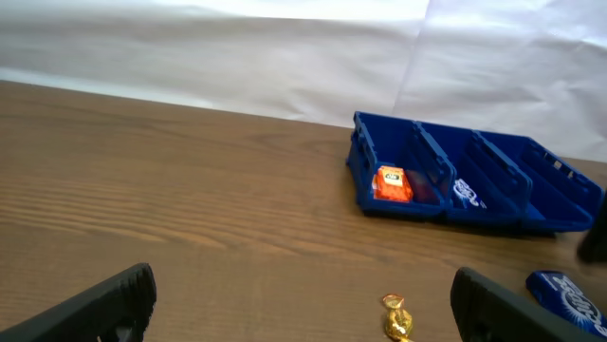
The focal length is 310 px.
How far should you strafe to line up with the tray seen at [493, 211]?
Right by 26.7 cm
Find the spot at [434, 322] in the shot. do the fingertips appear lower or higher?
Higher
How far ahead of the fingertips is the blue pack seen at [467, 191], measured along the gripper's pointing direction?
30.4 cm
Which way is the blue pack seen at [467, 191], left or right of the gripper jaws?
Right
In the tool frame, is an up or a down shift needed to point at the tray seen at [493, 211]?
Down
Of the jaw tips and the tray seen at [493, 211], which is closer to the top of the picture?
The tray seen at [493, 211]
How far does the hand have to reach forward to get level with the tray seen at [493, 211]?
29.6 cm
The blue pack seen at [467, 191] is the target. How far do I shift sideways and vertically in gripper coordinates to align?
Right by 22.7 cm, then down by 13.8 cm
